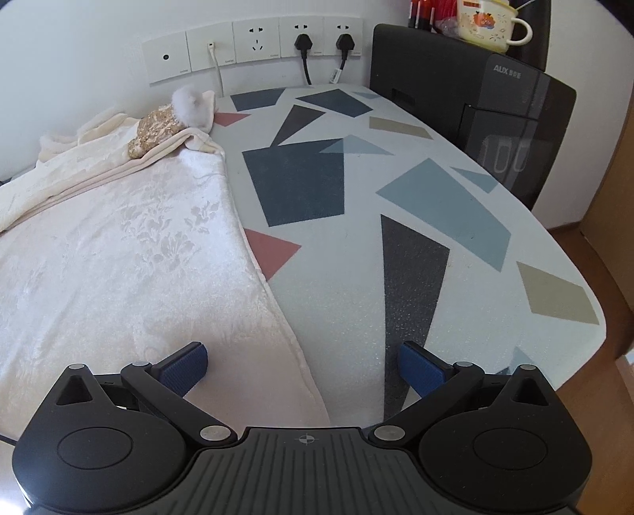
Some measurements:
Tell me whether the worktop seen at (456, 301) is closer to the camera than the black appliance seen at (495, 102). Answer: yes
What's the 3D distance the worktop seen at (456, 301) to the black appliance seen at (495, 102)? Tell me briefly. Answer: Close to 316 millimeters.
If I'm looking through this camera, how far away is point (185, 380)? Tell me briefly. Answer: About 105 millimeters.
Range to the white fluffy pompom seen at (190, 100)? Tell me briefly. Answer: 266 millimeters.
